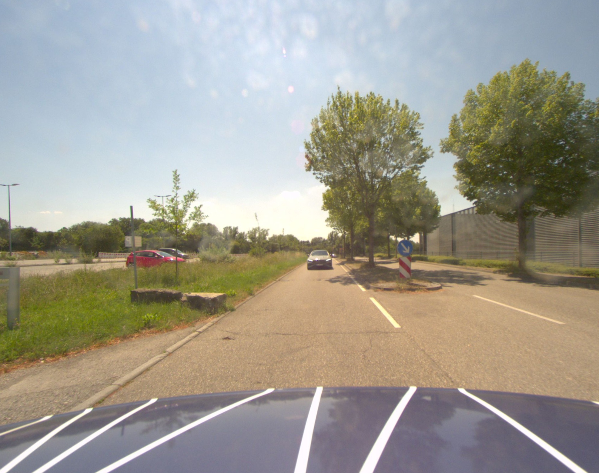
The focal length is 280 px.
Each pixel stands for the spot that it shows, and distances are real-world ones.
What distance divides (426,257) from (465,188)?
68.9ft

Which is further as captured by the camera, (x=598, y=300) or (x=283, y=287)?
(x=283, y=287)

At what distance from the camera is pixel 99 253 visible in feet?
208

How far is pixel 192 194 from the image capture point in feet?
39.9

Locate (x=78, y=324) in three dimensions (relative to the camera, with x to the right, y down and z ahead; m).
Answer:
(-4.44, 1.80, 5.88)

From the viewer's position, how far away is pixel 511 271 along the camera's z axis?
470 inches

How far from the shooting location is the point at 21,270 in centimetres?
2154

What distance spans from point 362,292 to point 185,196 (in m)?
8.19

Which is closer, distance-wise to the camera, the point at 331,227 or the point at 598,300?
the point at 598,300

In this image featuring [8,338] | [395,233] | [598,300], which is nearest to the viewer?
[8,338]

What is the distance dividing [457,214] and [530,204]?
3326 centimetres

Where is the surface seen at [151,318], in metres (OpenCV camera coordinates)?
(-3.20, 1.79, 6.22)

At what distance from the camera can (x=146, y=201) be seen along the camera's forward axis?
11.8 metres

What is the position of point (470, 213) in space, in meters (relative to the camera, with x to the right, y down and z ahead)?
(24.47, -3.28, 37.50)

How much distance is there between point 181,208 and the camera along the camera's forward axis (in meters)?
12.3

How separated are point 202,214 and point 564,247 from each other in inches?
1128

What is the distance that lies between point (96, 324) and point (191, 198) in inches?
288

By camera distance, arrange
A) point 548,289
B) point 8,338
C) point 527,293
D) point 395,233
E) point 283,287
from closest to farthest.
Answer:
1. point 8,338
2. point 527,293
3. point 548,289
4. point 283,287
5. point 395,233

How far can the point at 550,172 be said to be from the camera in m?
10.2

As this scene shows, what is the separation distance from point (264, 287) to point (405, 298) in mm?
5918

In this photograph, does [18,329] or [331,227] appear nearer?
[18,329]

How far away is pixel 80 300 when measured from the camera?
8386mm

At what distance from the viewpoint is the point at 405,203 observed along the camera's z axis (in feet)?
91.0
